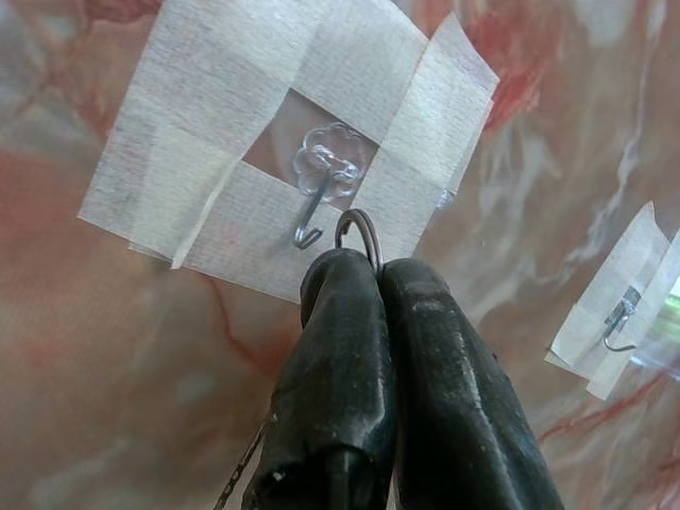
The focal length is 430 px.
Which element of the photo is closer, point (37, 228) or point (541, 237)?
point (37, 228)

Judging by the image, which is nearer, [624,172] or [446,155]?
[446,155]

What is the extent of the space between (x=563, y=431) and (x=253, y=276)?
25.7cm

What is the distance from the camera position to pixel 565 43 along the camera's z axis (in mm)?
156

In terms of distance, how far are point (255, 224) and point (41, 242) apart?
0.170 feet

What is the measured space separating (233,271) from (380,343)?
0.075m

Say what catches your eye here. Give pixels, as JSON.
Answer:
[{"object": "small clear hook", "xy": [320, 192]}, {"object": "thin metal key ring", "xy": [363, 228]}]

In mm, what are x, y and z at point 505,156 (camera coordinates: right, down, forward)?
(64, -34, 163)

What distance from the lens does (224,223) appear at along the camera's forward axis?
0.120 m

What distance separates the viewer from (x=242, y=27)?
0.103m

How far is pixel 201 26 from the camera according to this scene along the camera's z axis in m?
0.099

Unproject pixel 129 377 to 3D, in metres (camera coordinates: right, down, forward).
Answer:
(-0.061, 0.038, 0.125)

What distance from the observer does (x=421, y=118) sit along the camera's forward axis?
0.452ft

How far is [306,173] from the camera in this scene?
12.7 centimetres

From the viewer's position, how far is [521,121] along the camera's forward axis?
0.160m

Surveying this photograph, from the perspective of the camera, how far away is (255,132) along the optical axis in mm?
115

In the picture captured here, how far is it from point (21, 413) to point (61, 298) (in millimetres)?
35

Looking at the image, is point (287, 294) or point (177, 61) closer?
point (177, 61)
